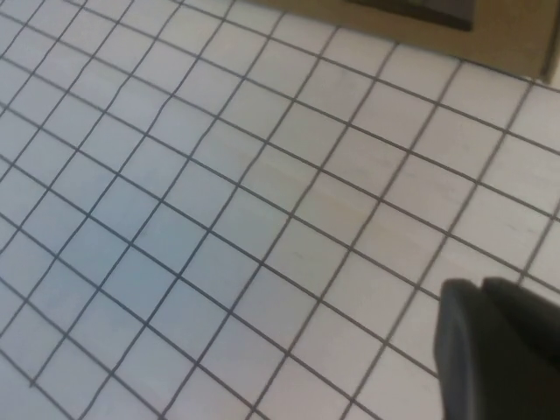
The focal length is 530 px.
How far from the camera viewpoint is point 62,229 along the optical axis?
0.435 meters

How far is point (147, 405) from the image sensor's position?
362mm

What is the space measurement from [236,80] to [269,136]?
6.5 centimetres

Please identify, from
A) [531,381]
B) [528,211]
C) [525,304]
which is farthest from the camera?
[528,211]

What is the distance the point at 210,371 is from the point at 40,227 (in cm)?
19.8

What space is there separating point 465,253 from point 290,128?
15.8 cm

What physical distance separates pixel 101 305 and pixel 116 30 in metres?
0.266

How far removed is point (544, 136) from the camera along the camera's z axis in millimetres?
347

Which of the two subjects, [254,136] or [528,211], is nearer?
[528,211]

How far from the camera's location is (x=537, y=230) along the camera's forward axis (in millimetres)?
328

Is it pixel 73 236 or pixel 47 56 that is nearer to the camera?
pixel 73 236

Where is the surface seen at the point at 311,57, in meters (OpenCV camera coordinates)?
(0.031, -0.127, 0.423)

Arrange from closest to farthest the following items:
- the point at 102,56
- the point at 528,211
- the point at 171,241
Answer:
the point at 528,211
the point at 171,241
the point at 102,56

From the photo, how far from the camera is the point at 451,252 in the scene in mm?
338

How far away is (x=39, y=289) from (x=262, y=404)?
205 mm

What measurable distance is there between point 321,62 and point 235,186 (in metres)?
0.120

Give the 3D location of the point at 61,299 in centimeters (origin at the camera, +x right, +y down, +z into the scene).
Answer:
(-16.3, 6.5, 41.2)

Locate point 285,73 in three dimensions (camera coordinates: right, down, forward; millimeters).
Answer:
(10, -114, 425)

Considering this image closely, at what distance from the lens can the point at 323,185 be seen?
1.251 ft

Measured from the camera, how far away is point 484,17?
1.002 ft

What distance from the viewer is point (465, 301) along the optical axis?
0.101 meters

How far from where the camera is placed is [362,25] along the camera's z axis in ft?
1.270
